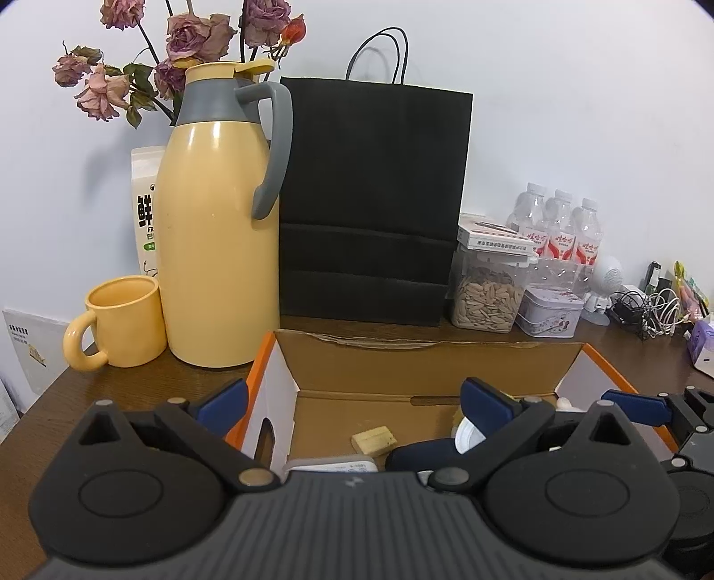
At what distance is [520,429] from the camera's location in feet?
0.250

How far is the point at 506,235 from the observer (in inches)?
15.49

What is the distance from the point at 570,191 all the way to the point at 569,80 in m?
0.222

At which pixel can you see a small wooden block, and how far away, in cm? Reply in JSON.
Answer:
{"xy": [373, 440], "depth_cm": 25.2}

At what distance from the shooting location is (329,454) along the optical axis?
0.249m

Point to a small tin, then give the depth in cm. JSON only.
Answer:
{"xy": [551, 309], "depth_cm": 45.0}

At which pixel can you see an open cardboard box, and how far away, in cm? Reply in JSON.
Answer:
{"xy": [428, 365], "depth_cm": 30.4}

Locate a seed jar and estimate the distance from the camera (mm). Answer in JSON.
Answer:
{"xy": [486, 290], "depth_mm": 446}

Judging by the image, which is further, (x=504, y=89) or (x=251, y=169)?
(x=504, y=89)

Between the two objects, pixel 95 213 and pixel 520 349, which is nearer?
pixel 520 349

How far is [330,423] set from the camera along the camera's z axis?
0.925 ft

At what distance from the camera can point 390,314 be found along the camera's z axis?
0.471 metres

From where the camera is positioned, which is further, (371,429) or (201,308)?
(201,308)

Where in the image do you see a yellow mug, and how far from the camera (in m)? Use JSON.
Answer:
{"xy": [120, 321], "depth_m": 0.289}

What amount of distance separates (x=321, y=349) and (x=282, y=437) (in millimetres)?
87

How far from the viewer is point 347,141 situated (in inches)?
15.56

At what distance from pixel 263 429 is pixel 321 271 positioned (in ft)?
0.907

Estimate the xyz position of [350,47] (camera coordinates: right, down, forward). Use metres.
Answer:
(-0.007, -0.401, 0.422)

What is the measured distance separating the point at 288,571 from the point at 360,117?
441 mm

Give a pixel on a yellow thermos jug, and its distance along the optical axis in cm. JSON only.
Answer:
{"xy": [219, 249], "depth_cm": 29.2}

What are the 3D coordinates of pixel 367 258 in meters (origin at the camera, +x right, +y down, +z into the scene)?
(0.016, -0.054, 0.446)

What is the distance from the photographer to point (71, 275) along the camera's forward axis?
57.3cm

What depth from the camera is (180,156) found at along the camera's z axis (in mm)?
262
